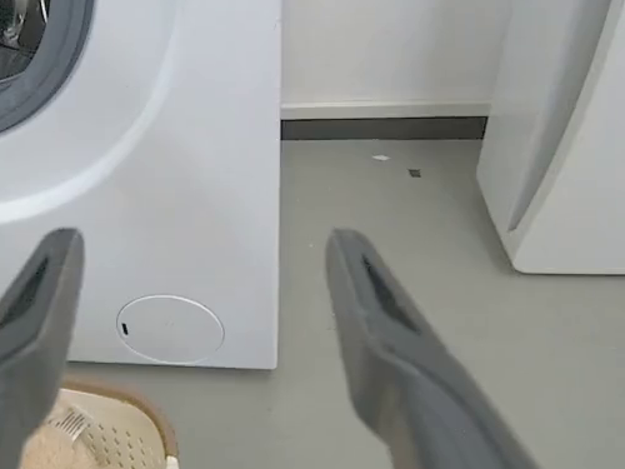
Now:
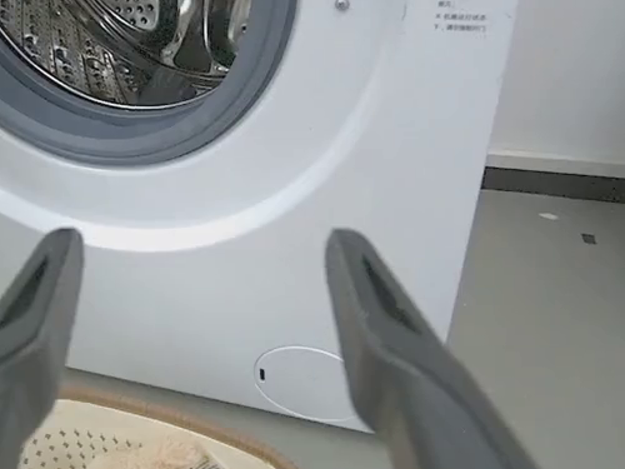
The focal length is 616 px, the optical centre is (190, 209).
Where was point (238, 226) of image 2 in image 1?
[76, 188]
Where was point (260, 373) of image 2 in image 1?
[123, 327]
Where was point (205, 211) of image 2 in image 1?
[44, 177]
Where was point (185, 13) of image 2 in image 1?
out of view
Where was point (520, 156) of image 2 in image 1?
[348, 106]
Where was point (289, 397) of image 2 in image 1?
[150, 345]
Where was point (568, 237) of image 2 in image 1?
[397, 173]
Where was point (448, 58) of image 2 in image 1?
[231, 8]
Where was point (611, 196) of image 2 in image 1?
[433, 136]
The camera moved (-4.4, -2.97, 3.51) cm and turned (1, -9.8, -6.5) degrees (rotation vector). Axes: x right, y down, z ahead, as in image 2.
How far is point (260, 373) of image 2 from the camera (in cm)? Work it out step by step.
Match in image 1: (123, 327)
Lens distortion: small
With the camera's turn undone = (123, 327) rotated by (-1, 9.8, 6.5) degrees = (215, 335)
Shift in x = 215 - 260 = -45 px
Pixels from centre = 215 - 190 = 25 px
Depth = (focal length × move right - pixels from centre × move ahead) / shift = (616 × (-4.4) - 25 × 3.51) / (-45) = (-2710.4 - 87.75) / (-45) = -2798.15 / (-45) = 62.2 cm
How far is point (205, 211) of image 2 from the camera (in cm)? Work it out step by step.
Match in image 1: (44, 177)
Lens distortion: small
With the camera's turn undone = (44, 177) rotated by (-1, 9.8, 6.5) degrees = (156, 178)
Shift in x = 156 - 205 = -49 px
Pixels from centre = 156 - 190 = -34 px
Depth = (focal length × move right - pixels from centre × move ahead) / shift = (616 × (-4.4) - (-34) × 3.51) / (-49) = (-2710.4 - (-119.34)) / (-49) = -2591.06 / (-49) = 52.9 cm
